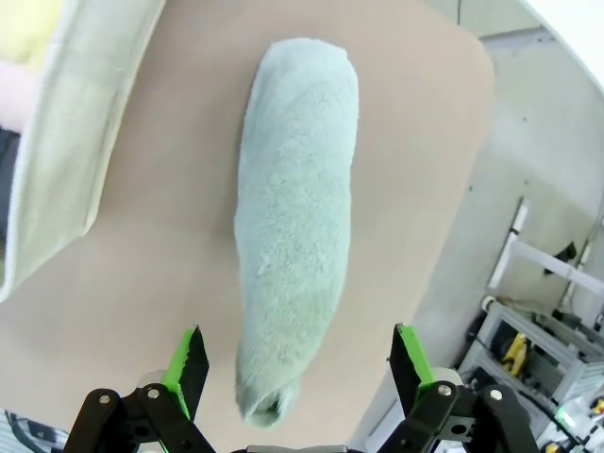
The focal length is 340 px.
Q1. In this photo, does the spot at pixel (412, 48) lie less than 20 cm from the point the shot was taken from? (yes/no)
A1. no

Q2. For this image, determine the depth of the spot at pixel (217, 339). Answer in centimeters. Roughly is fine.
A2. The depth is 33 cm.

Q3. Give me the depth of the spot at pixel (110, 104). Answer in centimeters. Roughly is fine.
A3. Looks like 20 cm.

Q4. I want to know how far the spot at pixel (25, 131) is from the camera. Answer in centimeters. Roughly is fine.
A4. 11 cm.

